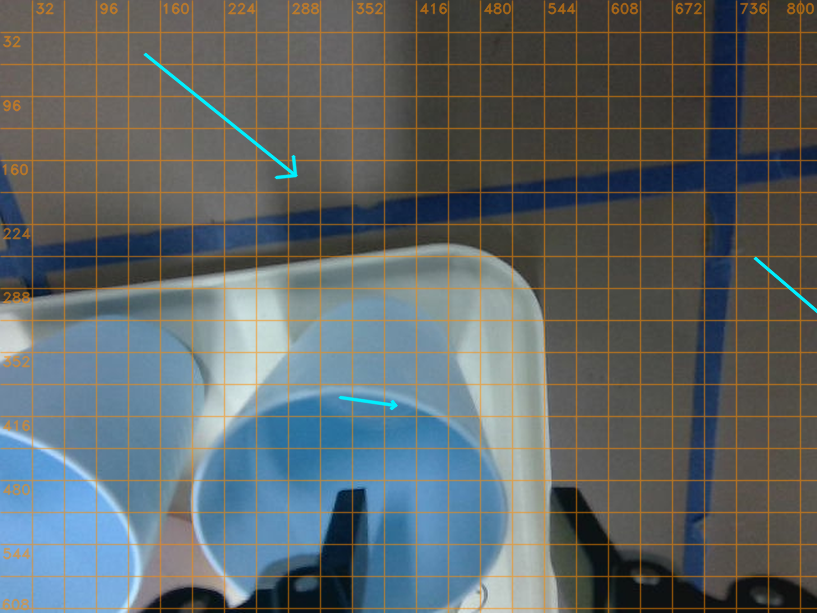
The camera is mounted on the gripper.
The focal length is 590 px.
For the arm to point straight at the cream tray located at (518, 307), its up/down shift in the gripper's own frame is 5 cm up.
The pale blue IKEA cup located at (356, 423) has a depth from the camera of 22 cm.
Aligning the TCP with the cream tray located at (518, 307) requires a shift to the right.
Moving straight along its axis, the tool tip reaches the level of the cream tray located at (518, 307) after 5 cm.
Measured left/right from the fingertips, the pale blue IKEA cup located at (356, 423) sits 3 cm to the left.
